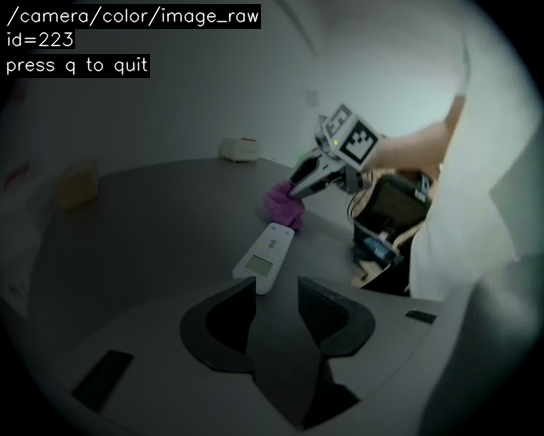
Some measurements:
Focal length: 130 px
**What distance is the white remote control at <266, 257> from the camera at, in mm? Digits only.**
172

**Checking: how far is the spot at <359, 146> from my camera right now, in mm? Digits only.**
155

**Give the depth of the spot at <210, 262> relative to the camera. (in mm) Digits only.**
160

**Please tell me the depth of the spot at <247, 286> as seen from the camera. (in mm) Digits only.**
81

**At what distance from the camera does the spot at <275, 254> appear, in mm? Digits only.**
179

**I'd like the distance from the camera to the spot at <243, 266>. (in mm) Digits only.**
150

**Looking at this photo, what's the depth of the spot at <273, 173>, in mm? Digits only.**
651

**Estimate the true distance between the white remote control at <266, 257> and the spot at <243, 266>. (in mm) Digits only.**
35

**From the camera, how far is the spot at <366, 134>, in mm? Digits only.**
142

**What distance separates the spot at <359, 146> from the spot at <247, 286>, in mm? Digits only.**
220

